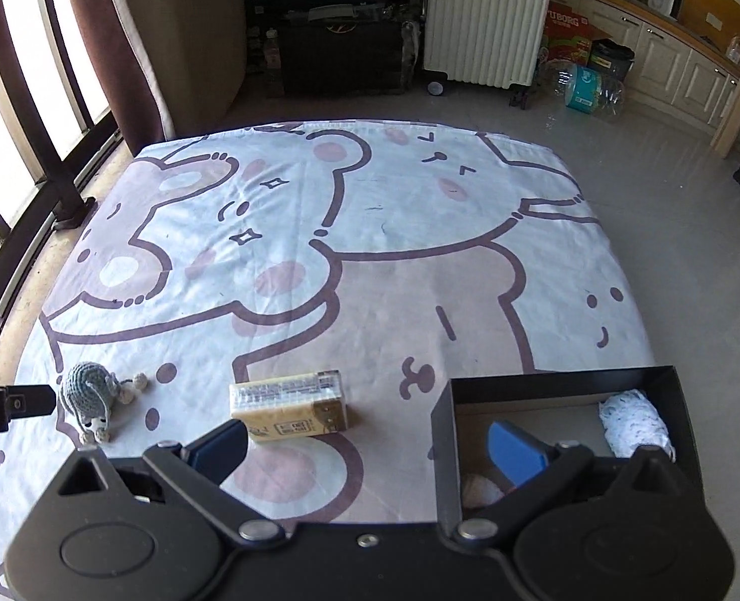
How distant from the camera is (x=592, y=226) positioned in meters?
0.42

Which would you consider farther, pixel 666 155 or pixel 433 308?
pixel 666 155

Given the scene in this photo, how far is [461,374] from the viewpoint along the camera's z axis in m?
0.29

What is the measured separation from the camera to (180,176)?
0.48m

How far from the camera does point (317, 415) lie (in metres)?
0.23

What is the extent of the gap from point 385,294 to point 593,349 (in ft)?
0.68

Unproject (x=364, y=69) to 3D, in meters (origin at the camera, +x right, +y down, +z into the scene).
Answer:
(-0.016, -0.670, 0.933)

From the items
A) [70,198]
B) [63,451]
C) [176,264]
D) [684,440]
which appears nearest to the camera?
[684,440]

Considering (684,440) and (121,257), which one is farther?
(121,257)

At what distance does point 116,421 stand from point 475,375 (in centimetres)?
31.8

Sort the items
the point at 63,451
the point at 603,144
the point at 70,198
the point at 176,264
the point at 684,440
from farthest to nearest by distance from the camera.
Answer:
1. the point at 603,144
2. the point at 70,198
3. the point at 176,264
4. the point at 63,451
5. the point at 684,440

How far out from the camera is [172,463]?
0.235ft

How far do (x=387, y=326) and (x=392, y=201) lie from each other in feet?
0.56

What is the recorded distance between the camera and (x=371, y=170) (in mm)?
463

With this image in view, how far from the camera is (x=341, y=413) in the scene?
0.782 ft

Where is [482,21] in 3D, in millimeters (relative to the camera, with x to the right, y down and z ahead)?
(320, -817, 825)

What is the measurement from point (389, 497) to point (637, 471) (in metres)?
0.21

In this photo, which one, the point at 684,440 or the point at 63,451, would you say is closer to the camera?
the point at 684,440

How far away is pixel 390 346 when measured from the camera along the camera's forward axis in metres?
0.31

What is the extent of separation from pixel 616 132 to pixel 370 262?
1.24 m

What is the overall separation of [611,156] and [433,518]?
44.22 inches

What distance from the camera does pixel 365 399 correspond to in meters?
0.28

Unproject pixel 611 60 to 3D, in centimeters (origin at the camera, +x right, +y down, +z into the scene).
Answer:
(93.7, -97.4, 101.3)
